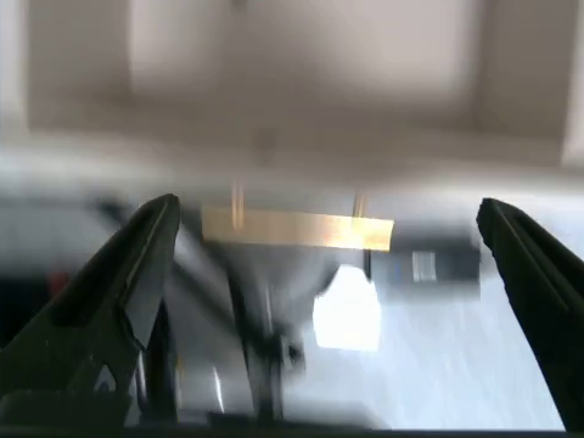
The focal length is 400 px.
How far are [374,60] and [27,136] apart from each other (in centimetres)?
28.3

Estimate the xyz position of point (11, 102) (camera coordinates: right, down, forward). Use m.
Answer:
(-0.169, -0.070, 0.241)

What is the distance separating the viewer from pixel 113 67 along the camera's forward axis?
1.127 ft

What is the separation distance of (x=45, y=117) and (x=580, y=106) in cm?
33.4

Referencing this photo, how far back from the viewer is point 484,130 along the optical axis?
34.9cm

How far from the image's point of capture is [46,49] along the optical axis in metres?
0.261

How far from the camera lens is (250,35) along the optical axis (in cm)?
36.5

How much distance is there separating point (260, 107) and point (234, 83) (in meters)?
0.033

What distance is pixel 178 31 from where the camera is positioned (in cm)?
36.6

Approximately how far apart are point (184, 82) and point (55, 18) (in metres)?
0.121

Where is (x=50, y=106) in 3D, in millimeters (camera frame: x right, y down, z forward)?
(-162, -76, 269)

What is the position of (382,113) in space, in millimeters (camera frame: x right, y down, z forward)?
(86, -99, 371)

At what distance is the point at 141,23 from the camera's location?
0.365 metres

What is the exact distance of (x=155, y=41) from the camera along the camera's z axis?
14.47 inches

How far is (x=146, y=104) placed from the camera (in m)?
0.375

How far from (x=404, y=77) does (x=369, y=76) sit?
0.108 ft

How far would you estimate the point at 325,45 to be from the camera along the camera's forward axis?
1.193 feet

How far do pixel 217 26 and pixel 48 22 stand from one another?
0.480 feet
